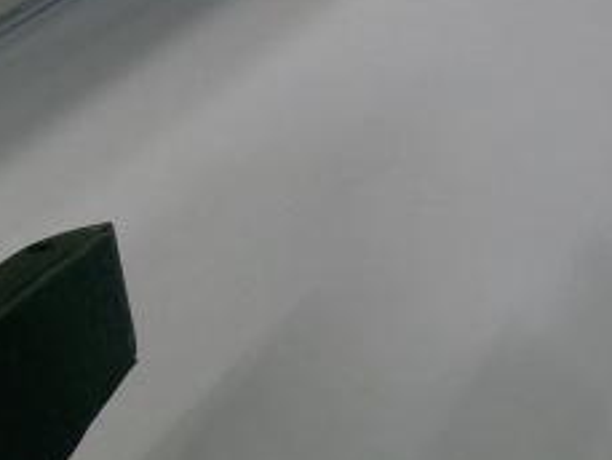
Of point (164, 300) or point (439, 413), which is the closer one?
point (439, 413)

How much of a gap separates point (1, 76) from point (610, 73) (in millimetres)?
171

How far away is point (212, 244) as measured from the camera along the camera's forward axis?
0.457 feet

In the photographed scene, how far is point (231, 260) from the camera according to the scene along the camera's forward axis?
0.136m

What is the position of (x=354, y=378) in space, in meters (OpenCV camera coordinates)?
(0.010, 0.030, 0.117)

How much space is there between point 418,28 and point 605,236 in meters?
0.080

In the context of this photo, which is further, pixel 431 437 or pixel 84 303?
pixel 431 437

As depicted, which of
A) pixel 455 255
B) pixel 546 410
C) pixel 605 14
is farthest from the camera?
pixel 605 14

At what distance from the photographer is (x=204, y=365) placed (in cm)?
12.4

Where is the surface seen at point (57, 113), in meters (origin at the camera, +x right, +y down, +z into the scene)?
(-0.067, -0.032, 0.169)

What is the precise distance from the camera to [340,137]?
150 mm

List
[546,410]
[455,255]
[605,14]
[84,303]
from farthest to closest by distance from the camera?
1. [605,14]
2. [455,255]
3. [546,410]
4. [84,303]

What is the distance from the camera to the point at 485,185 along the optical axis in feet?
0.444

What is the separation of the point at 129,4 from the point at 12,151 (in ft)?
0.193

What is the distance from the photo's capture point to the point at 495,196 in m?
0.134

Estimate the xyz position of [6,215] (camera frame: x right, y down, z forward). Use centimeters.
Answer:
(-7.4, -0.3, 15.4)

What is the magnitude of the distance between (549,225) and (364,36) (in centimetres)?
7.7

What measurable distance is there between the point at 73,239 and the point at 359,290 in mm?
61

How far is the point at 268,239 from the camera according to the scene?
138mm

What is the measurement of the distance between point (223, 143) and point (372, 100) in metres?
0.041

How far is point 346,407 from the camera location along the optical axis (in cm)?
11.5

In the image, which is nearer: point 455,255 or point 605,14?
point 455,255

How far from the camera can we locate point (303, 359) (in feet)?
0.398
